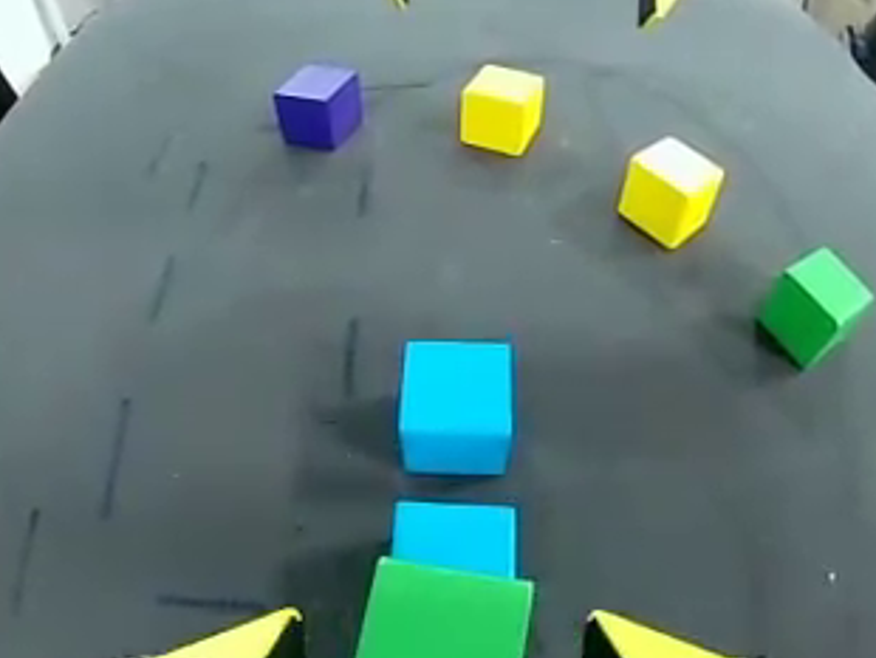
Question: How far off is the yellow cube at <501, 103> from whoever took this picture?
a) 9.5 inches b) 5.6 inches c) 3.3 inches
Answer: a

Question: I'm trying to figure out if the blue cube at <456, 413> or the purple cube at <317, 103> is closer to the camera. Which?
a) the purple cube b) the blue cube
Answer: b

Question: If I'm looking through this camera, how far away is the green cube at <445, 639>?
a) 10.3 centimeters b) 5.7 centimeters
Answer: a

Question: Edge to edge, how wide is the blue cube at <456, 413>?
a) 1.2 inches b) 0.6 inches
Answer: a

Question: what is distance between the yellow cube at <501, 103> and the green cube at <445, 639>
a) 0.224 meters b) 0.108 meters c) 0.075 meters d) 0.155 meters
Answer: a

